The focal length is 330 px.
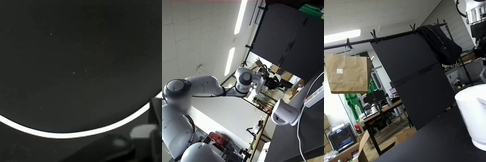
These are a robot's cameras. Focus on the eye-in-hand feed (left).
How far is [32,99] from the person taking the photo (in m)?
0.454

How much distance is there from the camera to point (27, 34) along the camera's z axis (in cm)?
39.8

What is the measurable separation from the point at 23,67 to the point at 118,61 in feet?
0.390

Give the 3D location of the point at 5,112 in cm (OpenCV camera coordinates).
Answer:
(-10.3, 4.3, 47.1)

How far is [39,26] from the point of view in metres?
0.391

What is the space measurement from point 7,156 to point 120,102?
204 mm

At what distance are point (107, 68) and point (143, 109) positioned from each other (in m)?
0.081

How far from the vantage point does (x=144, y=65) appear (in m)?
0.409

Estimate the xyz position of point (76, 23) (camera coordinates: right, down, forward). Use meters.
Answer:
(-0.004, -0.066, 0.384)

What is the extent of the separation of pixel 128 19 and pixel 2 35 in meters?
0.148

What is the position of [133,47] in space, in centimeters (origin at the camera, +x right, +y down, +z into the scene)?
(6.3, -4.0, 39.6)

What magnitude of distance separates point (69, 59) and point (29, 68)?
0.052m

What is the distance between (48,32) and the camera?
395 millimetres

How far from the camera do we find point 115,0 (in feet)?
1.197

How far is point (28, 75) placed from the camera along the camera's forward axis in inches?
17.02

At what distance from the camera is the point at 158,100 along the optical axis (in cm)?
16.3

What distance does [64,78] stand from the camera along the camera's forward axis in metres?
0.431
